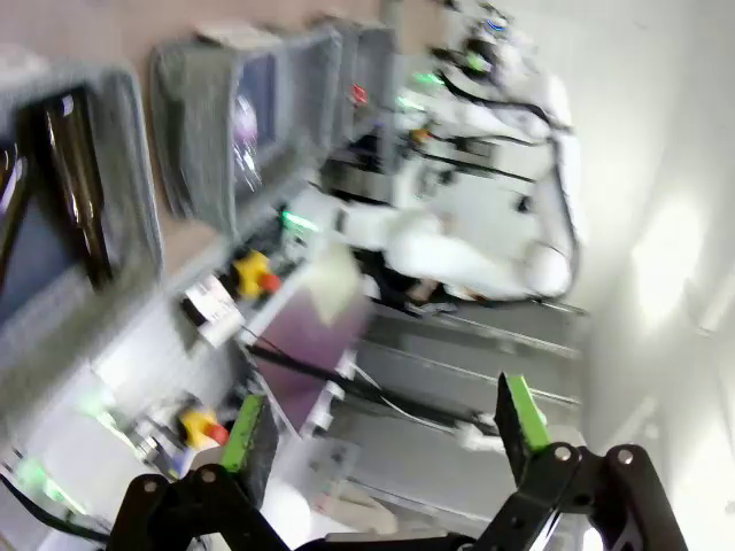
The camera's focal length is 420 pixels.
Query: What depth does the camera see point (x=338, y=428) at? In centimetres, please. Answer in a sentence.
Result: The depth of point (x=338, y=428) is 308.9 cm.
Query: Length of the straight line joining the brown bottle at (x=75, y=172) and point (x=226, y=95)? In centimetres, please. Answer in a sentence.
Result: As the crow flies, the brown bottle at (x=75, y=172) to point (x=226, y=95) is 15.3 cm.
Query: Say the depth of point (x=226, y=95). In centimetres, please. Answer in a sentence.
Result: In this image, the depth of point (x=226, y=95) is roughly 34.3 cm.
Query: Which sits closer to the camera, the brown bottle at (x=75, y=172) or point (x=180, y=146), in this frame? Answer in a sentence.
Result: The nearer to the camera, of the brown bottle at (x=75, y=172) and point (x=180, y=146), is the brown bottle at (x=75, y=172).
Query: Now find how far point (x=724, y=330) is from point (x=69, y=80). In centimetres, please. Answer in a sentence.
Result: Taking depth into account, point (x=69, y=80) and point (x=724, y=330) are 237.5 cm apart.
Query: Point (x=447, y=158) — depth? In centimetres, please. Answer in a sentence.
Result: From the viewpoint of this photo, point (x=447, y=158) is 261.3 cm away.
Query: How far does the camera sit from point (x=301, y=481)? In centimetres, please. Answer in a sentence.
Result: Point (x=301, y=481) sits 116.8 cm from the camera.
